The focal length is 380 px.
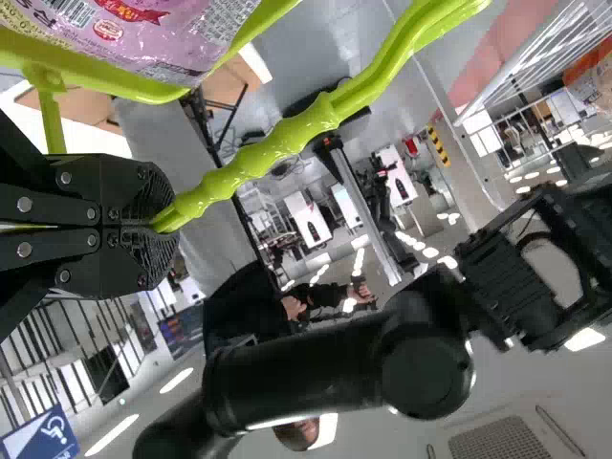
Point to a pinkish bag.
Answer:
(172, 33)

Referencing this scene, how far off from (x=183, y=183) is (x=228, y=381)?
1229mm

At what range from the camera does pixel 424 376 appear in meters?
0.276

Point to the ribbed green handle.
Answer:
[277,152]

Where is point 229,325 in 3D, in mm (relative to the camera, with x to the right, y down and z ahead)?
(-297, 389, 1461)

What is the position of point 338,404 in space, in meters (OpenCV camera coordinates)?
(0.027, 0.145, 0.304)

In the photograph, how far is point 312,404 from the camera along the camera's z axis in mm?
309

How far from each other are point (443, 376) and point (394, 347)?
4.0 centimetres

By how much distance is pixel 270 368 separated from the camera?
32.2 cm

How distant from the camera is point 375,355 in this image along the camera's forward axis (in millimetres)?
291

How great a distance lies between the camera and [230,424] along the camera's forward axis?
0.331 metres

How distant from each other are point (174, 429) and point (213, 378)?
6.5cm

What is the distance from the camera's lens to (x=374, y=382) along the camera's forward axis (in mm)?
290

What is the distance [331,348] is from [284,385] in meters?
0.050

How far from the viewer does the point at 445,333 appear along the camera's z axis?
277 mm

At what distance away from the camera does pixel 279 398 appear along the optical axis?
1.027 ft
